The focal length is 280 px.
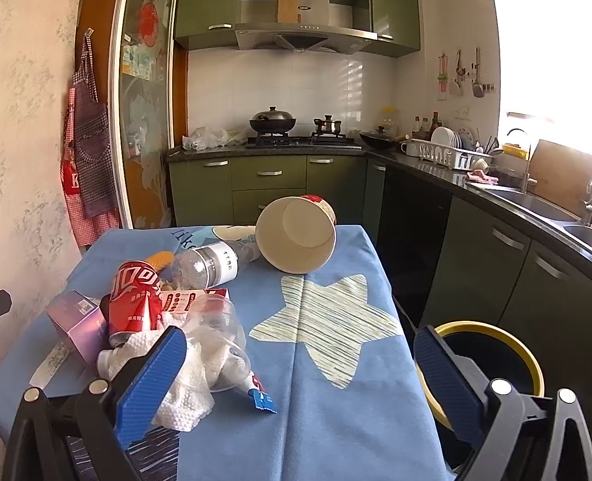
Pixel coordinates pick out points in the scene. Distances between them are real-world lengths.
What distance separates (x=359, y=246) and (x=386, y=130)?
1582mm

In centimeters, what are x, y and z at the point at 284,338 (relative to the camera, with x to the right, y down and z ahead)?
(-1.5, 12.2, 32.9)

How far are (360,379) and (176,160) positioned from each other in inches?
64.57

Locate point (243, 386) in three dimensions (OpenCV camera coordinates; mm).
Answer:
(-50, 136, 230)

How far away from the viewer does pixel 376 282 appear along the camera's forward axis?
446mm

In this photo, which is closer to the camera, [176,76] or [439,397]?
[439,397]

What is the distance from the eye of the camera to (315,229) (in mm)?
451

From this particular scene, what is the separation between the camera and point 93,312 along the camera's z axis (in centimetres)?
24.2

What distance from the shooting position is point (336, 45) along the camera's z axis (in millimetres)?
1657

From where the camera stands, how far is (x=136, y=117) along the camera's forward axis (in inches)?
43.52

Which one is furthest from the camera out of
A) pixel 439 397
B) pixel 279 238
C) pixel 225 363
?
pixel 279 238

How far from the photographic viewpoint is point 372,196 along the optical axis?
1.67 meters

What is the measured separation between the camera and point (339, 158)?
1670mm

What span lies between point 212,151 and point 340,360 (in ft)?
5.28

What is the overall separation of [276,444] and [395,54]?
8.014 ft

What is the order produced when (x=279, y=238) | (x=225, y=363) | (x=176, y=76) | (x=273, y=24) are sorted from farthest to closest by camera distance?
(x=176, y=76)
(x=273, y=24)
(x=279, y=238)
(x=225, y=363)

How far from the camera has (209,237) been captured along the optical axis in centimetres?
56.4

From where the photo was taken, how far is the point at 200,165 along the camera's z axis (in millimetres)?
1581

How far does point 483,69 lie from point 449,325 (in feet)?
5.15

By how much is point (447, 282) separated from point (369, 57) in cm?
191.3

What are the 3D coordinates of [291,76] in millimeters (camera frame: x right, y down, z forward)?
(-39, -1279, 1872)

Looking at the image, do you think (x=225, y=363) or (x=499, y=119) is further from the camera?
(x=499, y=119)

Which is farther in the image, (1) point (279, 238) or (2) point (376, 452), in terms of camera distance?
(1) point (279, 238)
